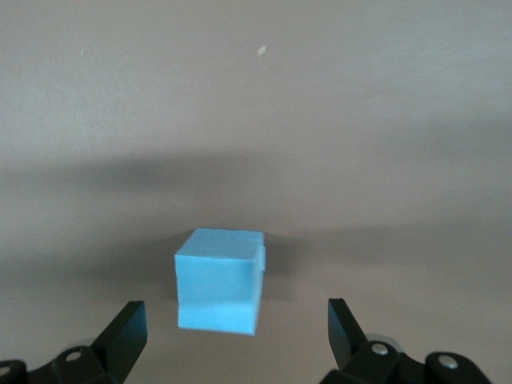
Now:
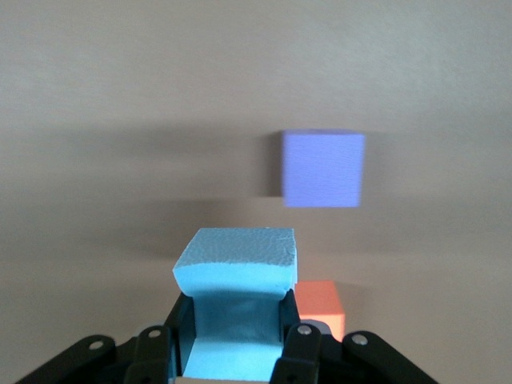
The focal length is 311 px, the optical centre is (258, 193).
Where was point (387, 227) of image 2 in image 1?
out of view
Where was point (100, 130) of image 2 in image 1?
[442, 83]
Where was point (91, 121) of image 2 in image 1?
[432, 72]
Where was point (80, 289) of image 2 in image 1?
[372, 295]
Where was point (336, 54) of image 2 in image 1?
out of view
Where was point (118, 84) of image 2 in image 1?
[480, 18]
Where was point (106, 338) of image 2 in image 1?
on the gripper
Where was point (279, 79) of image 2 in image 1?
out of view
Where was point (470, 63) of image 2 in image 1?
out of view
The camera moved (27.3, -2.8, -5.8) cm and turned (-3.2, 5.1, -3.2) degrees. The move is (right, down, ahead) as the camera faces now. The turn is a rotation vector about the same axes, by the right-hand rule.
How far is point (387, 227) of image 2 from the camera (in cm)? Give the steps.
Same point in image 1: out of view, so can't triangulate
Estimated depth ≈ 31.2 cm
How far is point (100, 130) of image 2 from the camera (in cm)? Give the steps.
Same point in image 1: (442, 83)
Lens distortion: small
Without the rotation = (442, 83) rotated by (3.2, -5.1, 3.2) degrees = (416, 78)
Disparity in x = 416 - 100 = 316 px
Pixels from centre = 416 - 258 = 158 px
Depth = (focal length × move right - pixels from centre × move ahead) / disparity = (311 × 27.3 - 158 × (-5.8)) / 316 = (8490.3 - (-916.4)) / 316 = 9406.7 / 316 = 29.8 cm
